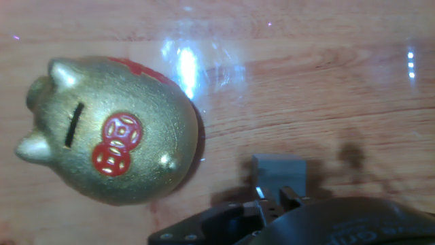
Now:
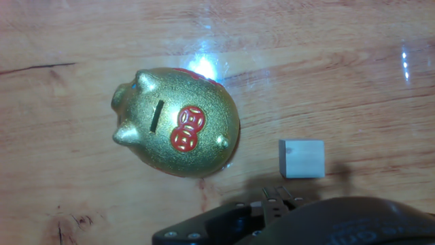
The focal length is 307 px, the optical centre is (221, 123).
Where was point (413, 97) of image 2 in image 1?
[421, 109]
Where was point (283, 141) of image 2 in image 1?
[256, 158]
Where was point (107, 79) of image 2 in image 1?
[36, 67]
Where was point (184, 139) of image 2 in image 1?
[111, 160]
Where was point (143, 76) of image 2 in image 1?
[58, 67]
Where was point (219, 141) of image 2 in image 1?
[163, 163]
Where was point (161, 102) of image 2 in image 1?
[81, 105]
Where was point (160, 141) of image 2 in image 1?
[77, 161]
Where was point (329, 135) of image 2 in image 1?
[315, 152]
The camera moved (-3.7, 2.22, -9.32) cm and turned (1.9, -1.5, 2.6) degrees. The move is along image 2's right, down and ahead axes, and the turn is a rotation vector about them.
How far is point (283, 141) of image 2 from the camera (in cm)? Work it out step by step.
Match in image 1: (256, 158)
Lens distortion: small
With the camera's turn undone = (256, 158) rotated by (-1.9, 1.5, -2.6) degrees = (266, 167)
Shift in y = 167 - 141 = 26 px
Pixels from centre = 167 - 123 = 44 px
Depth = (focal length * move down - pixels from centre * move ahead) / shift = (307 * 2.22 - 44 * (-9.32)) / 26 = (681.54 - (-410.08)) / 26 = 1091.62 / 26 = 42.0 cm
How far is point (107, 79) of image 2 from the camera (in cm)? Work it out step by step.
Match in image 1: (36, 67)
Lens distortion: small
With the camera's turn undone = (36, 67) rotated by (-1.9, 1.5, -2.6) degrees = (46, 86)
Shift in x = 46 - 107 = -61 px
Pixels from centre = 46 - 221 = -175 px
Depth = (focal length * move right - pixels from centre * move ahead) / shift = (307 * (-3.7) - (-175) * (-9.32)) / (-61) = (-1135.9 - 1631) / (-61) = -2766.9 / (-61) = 45.4 cm
